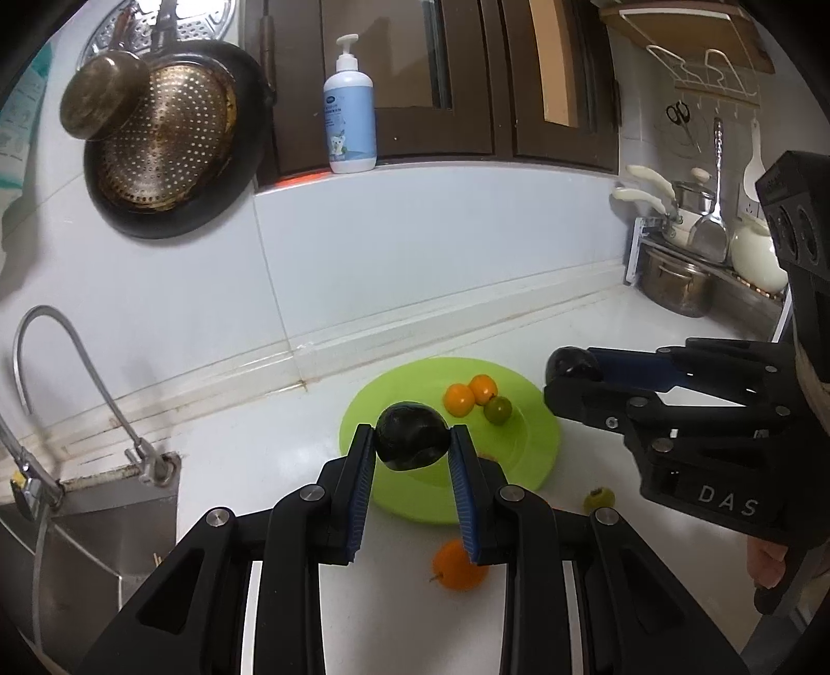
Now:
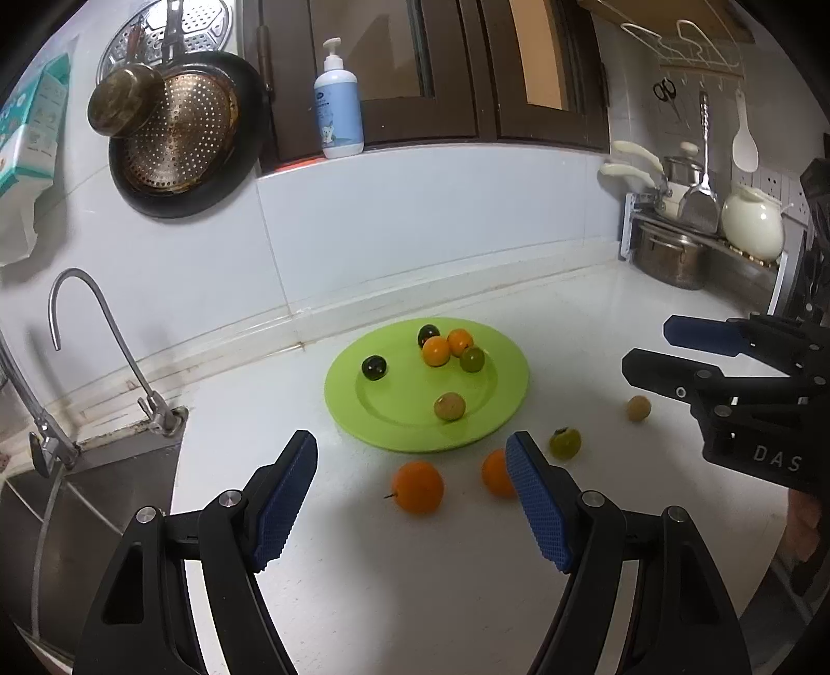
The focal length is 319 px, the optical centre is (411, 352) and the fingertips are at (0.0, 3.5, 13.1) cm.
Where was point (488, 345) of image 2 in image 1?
[513, 393]
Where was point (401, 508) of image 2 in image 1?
[445, 587]
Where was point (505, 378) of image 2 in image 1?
[535, 433]
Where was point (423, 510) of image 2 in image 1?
[467, 588]
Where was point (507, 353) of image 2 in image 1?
[535, 403]
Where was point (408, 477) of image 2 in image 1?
[450, 556]
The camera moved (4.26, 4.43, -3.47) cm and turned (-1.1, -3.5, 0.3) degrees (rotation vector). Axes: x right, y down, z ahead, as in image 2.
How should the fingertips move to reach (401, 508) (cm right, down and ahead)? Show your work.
Same point in image 1: (445, 587)
Lens distortion: too large to triangulate
Estimated depth ≈ 22.8 cm
Right of the camera ≈ -0.7 cm
Down from the camera ≈ 12.2 cm
From the fingertips = (right, down, depth) − fingertips = (-0.7, 12.2, 22.8) − (0.0, 3.5, 13.1) = (-0.7, 8.7, 9.7) cm
Between the fingers? no
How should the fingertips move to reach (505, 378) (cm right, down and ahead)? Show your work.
Same point in image 1: (535, 433)
Lens distortion: too large to triangulate
Estimated depth ≈ 31.9 cm
Right of the camera ≈ 9.8 cm
Down from the camera ≈ 2.7 cm
From the fingertips = (right, down, depth) − fingertips = (9.8, 2.7, 31.9) − (0.0, 3.5, 13.1) = (9.8, -0.8, 18.8) cm
Between the fingers? no
